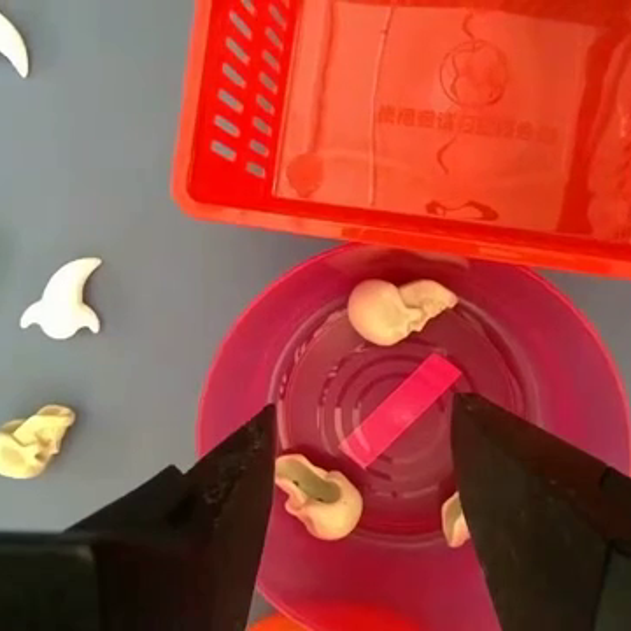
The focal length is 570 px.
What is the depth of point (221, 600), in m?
0.066
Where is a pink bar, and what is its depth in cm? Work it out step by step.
Position in the image: (398, 407)
Opposite edges: (350, 457), (449, 363)
Size in pixels = √((449 - 350)² + (457 - 363)²) = 137 px
True size ≈ 4.8 cm
Depth = focal length × true size / size in pixels = 570 × 4.8 / 137 = 20.0 cm
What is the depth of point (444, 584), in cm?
18.5
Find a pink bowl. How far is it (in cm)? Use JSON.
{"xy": [574, 375], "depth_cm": 16.3}
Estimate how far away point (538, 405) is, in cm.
18.8
